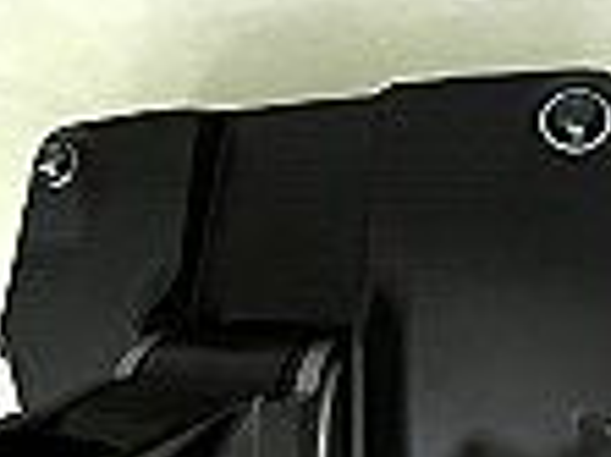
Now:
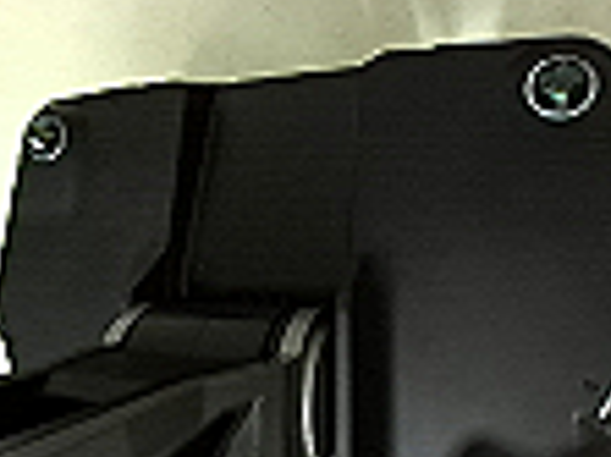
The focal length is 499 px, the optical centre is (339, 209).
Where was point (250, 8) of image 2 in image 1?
[260, 35]
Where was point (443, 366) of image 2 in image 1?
[457, 401]
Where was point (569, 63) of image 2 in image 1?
[583, 96]
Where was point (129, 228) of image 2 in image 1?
[140, 256]
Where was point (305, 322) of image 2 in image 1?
[322, 354]
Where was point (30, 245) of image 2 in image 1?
[40, 270]
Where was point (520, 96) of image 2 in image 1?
[536, 129]
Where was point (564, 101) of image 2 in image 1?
[580, 135]
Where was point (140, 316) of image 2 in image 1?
[151, 349]
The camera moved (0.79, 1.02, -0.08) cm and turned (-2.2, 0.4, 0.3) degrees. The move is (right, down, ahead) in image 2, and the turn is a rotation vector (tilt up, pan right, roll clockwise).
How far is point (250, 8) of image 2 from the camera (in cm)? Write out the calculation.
In image 1: (260, 35)
Lens distortion: small
Corrected for the turn = (260, 35) rotated by (2.2, -0.4, -0.3) degrees = (254, 13)
Shift in y = 13 - 8 = 5 px, too small to triangulate
Depth ≈ 82.8 cm
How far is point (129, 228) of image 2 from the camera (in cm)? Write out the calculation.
In image 1: (140, 256)
Lens distortion: small
Corrected for the turn = (140, 256) rotated by (2.2, -0.4, -0.3) degrees = (137, 238)
Shift in y = 238 - 228 = 10 px
Pixels from centre = 238 - 209 = 29 px
Depth = (focal length × move down - pixels from centre × move ahead) / shift = (499 × 1.02 - 29 × (-0.08)) / 10 = (508.98 - (-2.32)) / 10 = 511.3 / 10 = 51.1 cm
